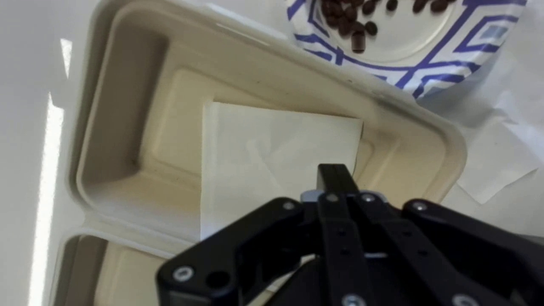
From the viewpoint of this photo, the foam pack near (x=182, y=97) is 9 inches away.
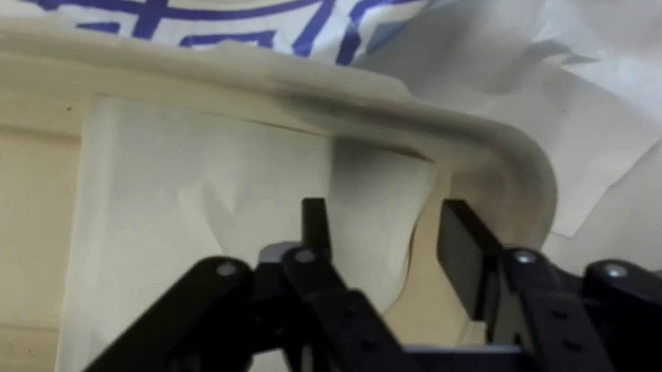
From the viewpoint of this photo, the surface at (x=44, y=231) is 7 inches away.
